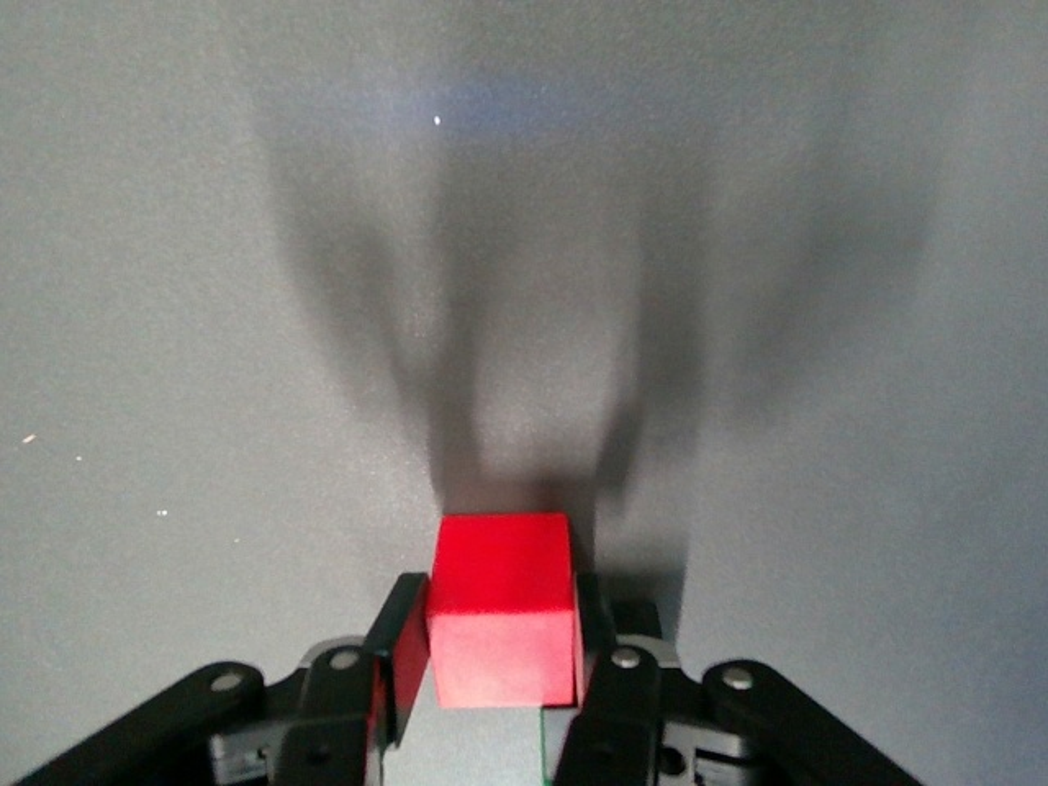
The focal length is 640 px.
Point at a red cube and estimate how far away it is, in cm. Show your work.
Pixel: (500, 609)
Edges: (501, 514), (501, 706)
Size in the image = 706 − 514 = 192 px
Real size ≈ 4.7 cm
Distance from the camera = focal length × real size / size in the image = 640 × 4.7 / 192 = 15.7 cm
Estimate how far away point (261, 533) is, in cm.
17.5
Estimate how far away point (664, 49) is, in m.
0.12
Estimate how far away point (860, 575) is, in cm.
18.3
